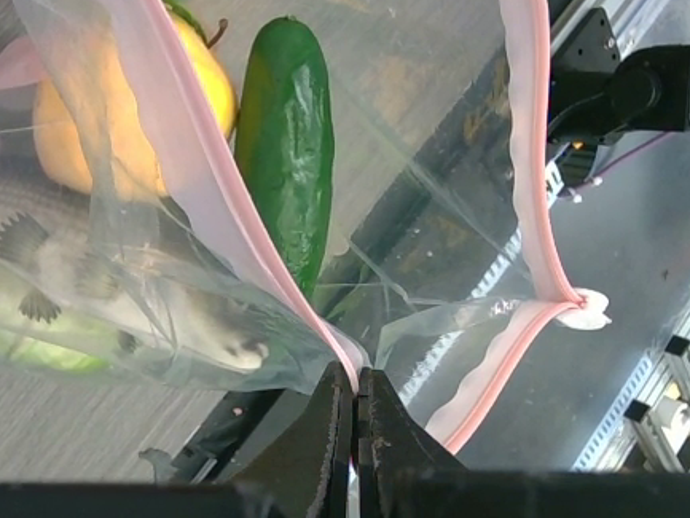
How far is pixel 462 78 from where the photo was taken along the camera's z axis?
0.522 metres

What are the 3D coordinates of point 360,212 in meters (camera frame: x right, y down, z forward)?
(0.013, -0.036, 0.498)

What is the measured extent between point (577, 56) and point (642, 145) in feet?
0.546

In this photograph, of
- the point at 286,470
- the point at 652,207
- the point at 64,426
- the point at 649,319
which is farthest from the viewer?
the point at 649,319

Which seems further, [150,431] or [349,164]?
[349,164]

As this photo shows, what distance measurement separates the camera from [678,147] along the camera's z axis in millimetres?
740

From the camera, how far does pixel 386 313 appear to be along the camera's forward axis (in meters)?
0.547

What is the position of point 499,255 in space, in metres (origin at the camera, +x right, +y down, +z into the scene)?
(0.148, -0.003, 0.596)

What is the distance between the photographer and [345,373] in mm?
130

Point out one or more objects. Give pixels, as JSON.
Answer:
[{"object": "dark cucumber", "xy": [289, 134]}, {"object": "pink zipper", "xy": [528, 118]}]

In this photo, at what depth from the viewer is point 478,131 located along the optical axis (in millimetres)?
546

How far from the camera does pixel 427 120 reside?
513 millimetres

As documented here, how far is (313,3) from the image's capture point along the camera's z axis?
1.441 ft

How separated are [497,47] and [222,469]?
40.9cm

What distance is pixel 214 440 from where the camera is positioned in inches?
18.40

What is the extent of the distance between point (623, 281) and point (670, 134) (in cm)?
17.8

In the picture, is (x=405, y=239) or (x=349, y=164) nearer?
(x=349, y=164)

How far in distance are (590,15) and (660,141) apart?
210 millimetres
